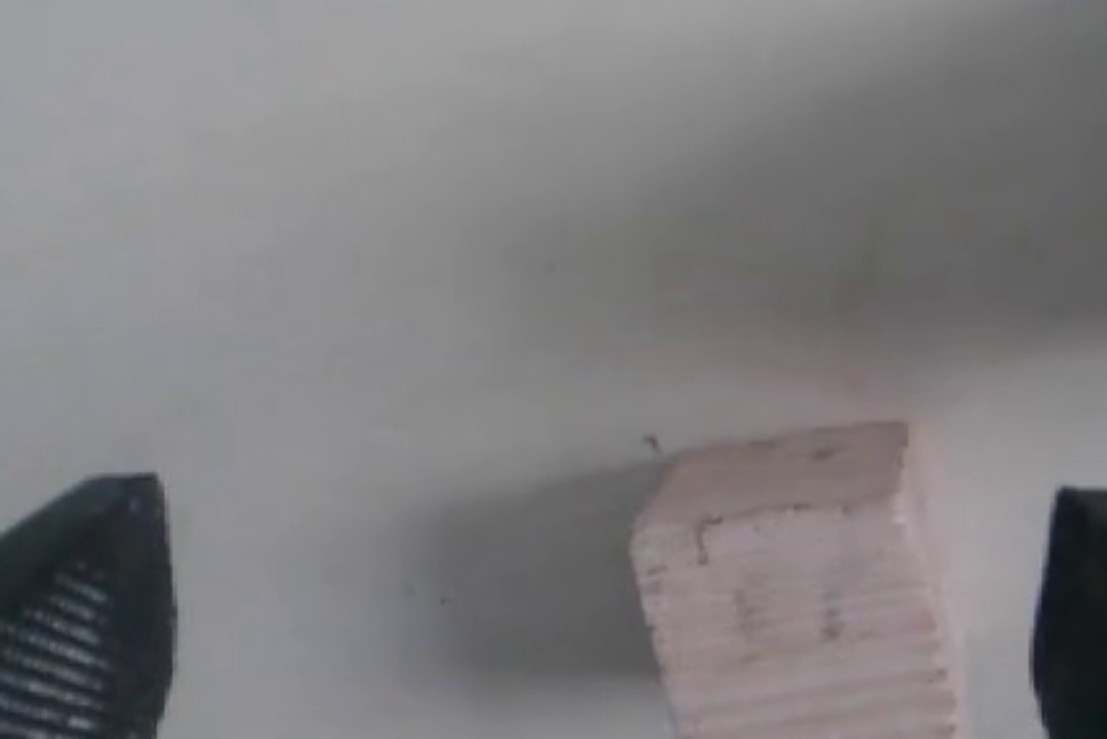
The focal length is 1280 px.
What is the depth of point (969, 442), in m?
0.259
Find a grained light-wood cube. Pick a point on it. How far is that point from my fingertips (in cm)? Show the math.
Where the fingertips would meet: pixel (623, 577), depth ~ 12.0 cm
Grained light-wood cube: pixel (787, 560), depth ~ 22.0 cm
Ahead = object depth - fingertip depth = 22.0 - 12.0 = 10.0 cm
Right of the fingertips ~ 2.9 cm
Down from the fingertips ~ 2.4 cm
Straight-line distance = sqrt(ahead**2 + right**2 + down**2) = sqrt(10.0**2 + 2.9**2 + 2.4**2) = 10.7 cm
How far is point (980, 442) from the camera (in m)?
0.258
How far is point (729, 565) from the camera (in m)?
0.222
